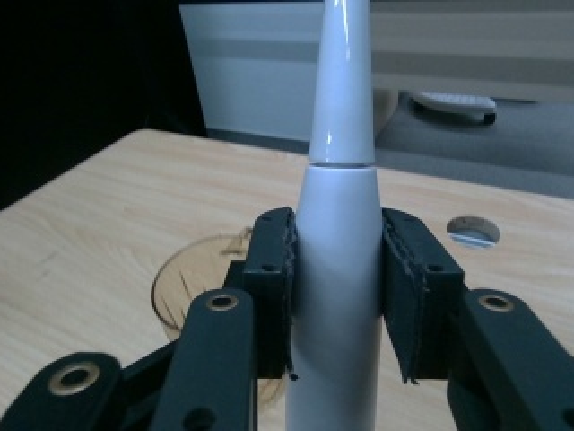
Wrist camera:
relative depth the spot at pixel (226, 243) wrt the spot at pixel (284, 281):
184 millimetres
lens-to-toothbrush at (338, 270) distance:
91 millimetres
the spot at pixel (86, 78) z distance from camera:
1361 millimetres
more distant: the spot at pixel (191, 126) or the spot at pixel (277, 42):
The spot at pixel (191, 126)
the spot at pixel (560, 114)/the spot at pixel (329, 121) closer to camera:
The spot at pixel (329, 121)
real distance the spot at pixel (86, 78) to the toothbrush at (338, 270):
1530 millimetres
